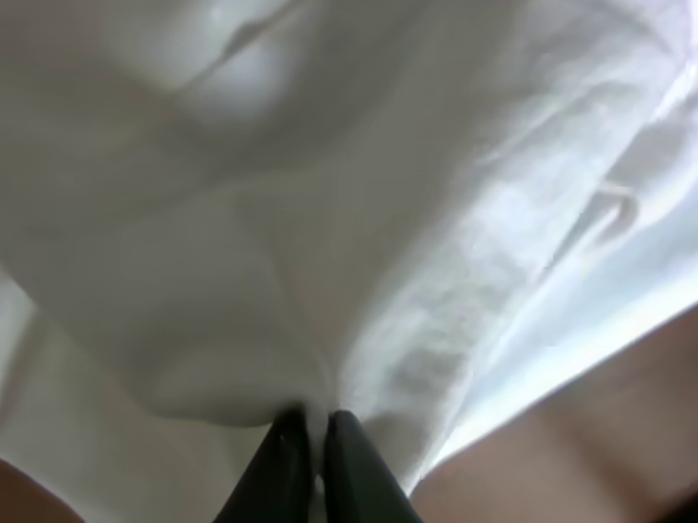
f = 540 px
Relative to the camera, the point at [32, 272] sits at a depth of 0.15 metres.
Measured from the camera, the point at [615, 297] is 0.22 metres away.
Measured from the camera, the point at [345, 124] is 0.15 metres away.
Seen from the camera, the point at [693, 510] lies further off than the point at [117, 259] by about 0.19 metres.
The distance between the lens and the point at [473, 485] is 0.27 metres.
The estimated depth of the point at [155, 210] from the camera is 0.15 metres.
